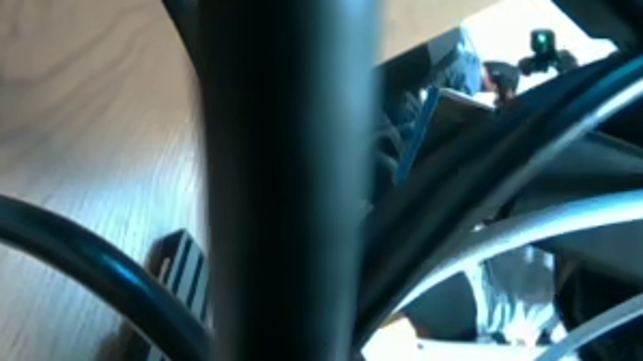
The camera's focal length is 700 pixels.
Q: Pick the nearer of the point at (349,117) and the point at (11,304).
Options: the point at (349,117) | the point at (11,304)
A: the point at (349,117)
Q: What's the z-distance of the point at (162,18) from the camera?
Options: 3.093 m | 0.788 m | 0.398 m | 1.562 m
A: 0.788 m
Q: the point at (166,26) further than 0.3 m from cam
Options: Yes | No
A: Yes
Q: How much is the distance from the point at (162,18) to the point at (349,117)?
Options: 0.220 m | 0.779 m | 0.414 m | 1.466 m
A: 0.779 m
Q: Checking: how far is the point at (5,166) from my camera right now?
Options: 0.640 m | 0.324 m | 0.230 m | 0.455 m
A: 0.455 m
